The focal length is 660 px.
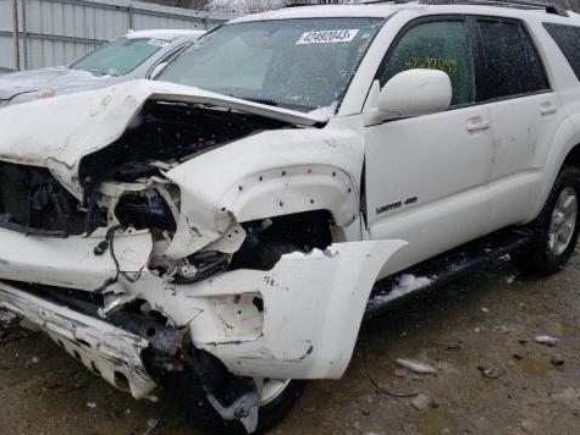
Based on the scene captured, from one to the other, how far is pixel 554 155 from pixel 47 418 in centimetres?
344

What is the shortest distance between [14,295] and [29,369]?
779 mm

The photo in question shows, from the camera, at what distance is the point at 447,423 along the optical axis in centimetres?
302

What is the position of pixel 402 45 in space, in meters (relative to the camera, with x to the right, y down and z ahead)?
(0.57, -0.87, 3.37)

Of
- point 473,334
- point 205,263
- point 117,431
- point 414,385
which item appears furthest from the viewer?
point 473,334

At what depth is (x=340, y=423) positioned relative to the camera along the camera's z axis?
2954 mm

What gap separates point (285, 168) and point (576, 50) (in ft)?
10.9

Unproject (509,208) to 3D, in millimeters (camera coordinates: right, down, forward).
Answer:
(1345, -57, 4133)

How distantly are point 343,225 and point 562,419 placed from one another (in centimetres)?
137

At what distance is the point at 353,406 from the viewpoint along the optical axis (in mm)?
3088

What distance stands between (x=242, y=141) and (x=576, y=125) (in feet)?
9.81

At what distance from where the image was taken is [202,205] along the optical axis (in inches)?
89.0

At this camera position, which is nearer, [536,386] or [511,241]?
[536,386]

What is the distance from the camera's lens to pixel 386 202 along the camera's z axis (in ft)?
10.3

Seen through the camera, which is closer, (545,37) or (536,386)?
(536,386)

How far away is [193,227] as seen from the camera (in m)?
2.31

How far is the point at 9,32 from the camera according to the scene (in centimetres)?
1609

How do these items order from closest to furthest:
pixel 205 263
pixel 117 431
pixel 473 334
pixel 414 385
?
pixel 205 263 < pixel 117 431 < pixel 414 385 < pixel 473 334

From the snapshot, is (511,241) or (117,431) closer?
(117,431)

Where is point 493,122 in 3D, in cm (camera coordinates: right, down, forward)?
(117, -54, 385)

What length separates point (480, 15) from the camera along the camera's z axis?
3.99m

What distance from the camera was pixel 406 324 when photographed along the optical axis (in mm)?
4014

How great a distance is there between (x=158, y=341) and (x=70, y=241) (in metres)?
0.54
